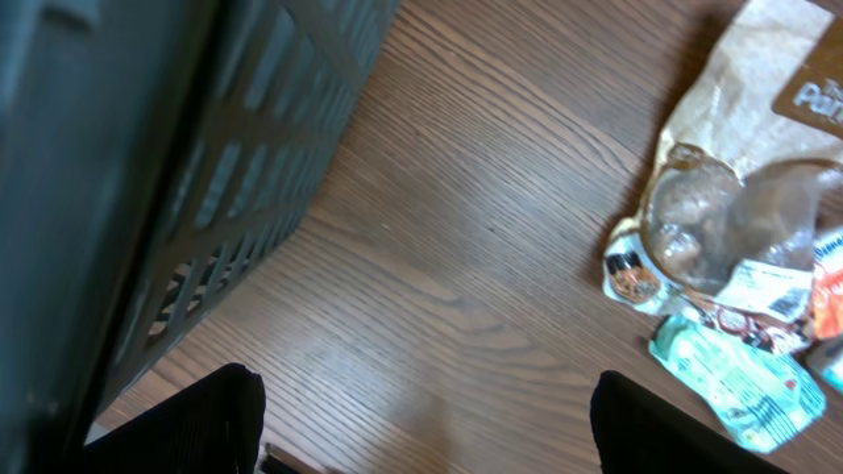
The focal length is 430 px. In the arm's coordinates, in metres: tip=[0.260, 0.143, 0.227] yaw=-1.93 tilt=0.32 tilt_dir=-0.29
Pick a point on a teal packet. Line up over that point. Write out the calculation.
Teal packet: at (759, 390)
Where the gripper would land: (428, 241)
Gap right in the image ≈ 0.244 m
Gap up in the image ≈ -0.103 m
Image right, in the arm's axes = (cos(yaw), sin(yaw)) = (cos(-1.93), sin(-1.93)) = (-0.352, -0.936)
Image up, in the arm's axes = (-sin(yaw), cos(yaw)) = (0.936, -0.352)
Move = gap right × image right + gap up × image up = 0.244 × (-0.352, -0.936) + (-0.103) × (0.936, -0.352) = (-0.182, -0.192) m
New position = tip + move = (0.260, 0.143) + (-0.182, -0.192) = (0.078, -0.049) m
Length of the move = √((-0.182)² + (-0.192)²) = 0.265 m
Lined up before the move (within 0.02 m)? 0.265 ≥ 0.02, so no
